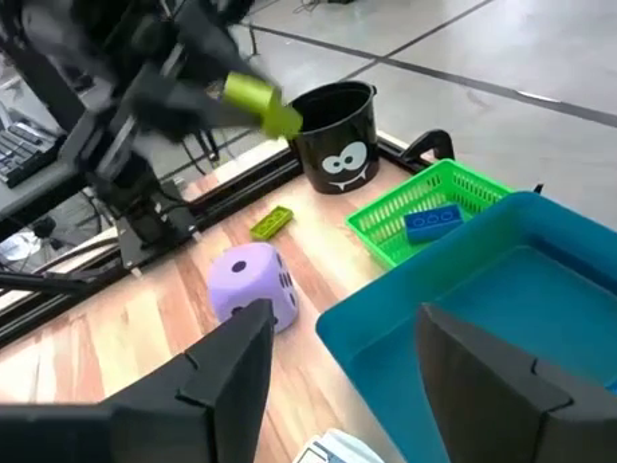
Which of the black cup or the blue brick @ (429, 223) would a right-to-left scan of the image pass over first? the blue brick
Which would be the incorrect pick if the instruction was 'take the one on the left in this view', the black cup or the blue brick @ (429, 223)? the blue brick
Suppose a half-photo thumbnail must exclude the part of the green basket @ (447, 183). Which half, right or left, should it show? left
